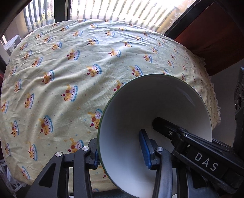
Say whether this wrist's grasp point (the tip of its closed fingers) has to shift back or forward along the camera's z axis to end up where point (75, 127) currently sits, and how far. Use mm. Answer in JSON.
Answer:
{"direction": "forward", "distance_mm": 34}

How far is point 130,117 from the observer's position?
0.368 ft

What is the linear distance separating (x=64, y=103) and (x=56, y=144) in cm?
8.6

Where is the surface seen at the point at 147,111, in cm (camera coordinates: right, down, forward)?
(3.2, 0.6, 12.2)

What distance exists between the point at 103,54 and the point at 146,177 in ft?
0.906

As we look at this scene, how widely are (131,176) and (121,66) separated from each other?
23.7cm

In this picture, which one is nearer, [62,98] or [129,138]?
[129,138]

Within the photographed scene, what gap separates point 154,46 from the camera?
0.314 metres

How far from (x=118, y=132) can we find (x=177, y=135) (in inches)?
2.48

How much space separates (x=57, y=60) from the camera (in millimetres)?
178

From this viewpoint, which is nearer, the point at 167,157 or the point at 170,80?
the point at 167,157

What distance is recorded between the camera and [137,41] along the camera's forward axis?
0.288m

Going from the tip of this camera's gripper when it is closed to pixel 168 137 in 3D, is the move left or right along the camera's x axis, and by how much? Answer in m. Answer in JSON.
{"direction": "right", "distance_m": 0.054}

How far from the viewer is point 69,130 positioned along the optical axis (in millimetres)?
160

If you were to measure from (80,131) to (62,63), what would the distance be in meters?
0.171

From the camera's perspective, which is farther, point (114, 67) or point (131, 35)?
point (131, 35)

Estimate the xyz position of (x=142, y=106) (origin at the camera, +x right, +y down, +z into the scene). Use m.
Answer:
(0.024, 0.000, 0.115)

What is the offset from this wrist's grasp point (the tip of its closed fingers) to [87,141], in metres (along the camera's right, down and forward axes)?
(-0.070, 0.033, 0.036)

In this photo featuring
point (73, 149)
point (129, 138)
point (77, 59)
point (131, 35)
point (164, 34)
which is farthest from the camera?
point (164, 34)

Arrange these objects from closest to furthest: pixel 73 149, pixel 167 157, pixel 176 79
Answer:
pixel 167 157 < pixel 176 79 < pixel 73 149

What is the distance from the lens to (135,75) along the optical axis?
0.241 m

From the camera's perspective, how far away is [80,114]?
174mm

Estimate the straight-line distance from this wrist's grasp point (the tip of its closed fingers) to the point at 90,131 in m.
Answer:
0.077

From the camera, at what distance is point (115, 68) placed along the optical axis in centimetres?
22.4

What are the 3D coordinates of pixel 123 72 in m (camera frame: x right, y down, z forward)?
(0.002, -0.087, 0.231)

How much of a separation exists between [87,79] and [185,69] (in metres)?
0.433

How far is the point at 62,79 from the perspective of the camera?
0.569 feet
